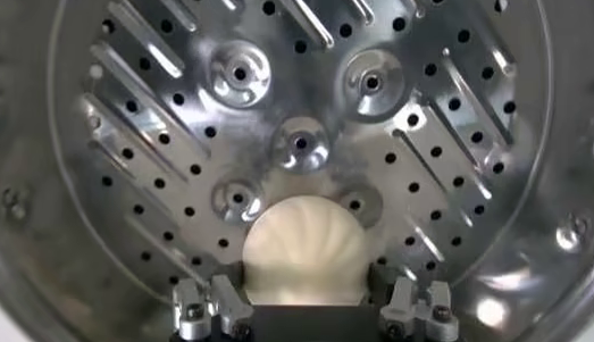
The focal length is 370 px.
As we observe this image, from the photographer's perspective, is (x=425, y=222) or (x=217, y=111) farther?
(x=425, y=222)

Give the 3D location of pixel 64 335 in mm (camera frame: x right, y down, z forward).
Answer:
(-113, 79, 173)

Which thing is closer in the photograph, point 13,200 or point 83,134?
point 13,200

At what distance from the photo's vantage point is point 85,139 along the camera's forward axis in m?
0.21

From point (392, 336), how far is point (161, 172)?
0.500 feet

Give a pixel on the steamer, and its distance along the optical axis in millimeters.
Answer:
(148, 119), 207 millimeters

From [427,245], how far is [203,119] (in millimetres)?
164

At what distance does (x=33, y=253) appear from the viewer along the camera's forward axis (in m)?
0.18

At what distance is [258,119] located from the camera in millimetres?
208

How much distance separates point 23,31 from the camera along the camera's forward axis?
16.9 centimetres

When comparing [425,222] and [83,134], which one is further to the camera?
[425,222]

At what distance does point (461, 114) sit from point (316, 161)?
0.280 ft

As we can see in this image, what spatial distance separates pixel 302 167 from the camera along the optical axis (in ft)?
0.72

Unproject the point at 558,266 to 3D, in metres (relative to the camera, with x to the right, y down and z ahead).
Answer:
(0.133, 0.049, 0.190)

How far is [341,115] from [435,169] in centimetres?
6.6

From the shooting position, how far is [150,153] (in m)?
0.21

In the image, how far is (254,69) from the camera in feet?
0.65

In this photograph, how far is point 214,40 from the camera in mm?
194
